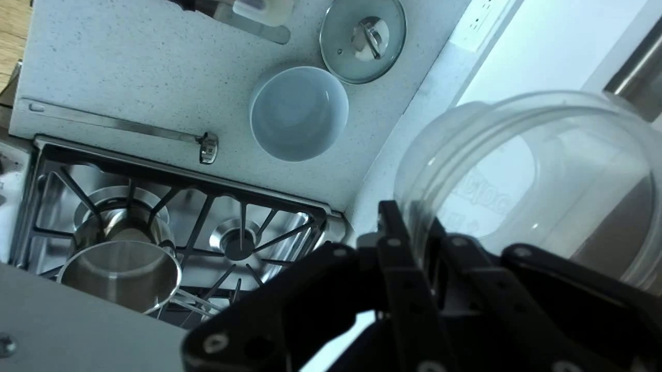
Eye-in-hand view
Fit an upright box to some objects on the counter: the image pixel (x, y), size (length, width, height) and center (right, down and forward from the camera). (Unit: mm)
1. metal ladle: [208, 143], [272, 52, 41], [-321, -92, 602] mm

